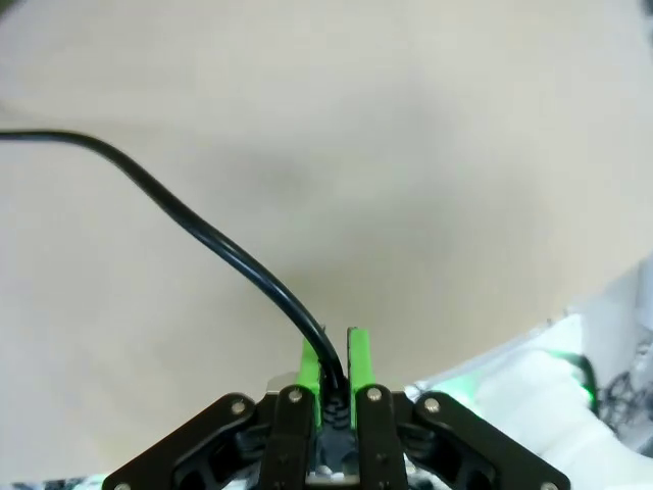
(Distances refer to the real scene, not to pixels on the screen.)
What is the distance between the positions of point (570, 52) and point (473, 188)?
0.141 meters

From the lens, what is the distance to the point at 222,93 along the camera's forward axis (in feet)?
0.656

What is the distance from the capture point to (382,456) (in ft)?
0.256

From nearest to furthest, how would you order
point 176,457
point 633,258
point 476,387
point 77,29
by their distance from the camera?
point 176,457 → point 77,29 → point 633,258 → point 476,387

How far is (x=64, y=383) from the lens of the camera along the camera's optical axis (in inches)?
9.50

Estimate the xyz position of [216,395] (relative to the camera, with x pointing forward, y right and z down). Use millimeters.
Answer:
(256, -86, 107)

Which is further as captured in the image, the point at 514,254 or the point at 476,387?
the point at 476,387

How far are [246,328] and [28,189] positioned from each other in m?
0.192

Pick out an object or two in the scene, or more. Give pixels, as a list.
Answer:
- cable (205, 240)

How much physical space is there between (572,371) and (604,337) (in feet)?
4.473

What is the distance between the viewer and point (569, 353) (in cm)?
42.4

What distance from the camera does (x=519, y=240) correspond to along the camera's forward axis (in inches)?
9.73

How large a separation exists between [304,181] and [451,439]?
0.170 metres

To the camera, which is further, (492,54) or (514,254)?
(514,254)

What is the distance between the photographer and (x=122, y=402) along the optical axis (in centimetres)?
25.1

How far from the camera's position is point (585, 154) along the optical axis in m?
0.235

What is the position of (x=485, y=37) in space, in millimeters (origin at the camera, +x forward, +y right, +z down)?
(205, 103, -144)

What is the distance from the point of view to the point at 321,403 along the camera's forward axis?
11.5 cm
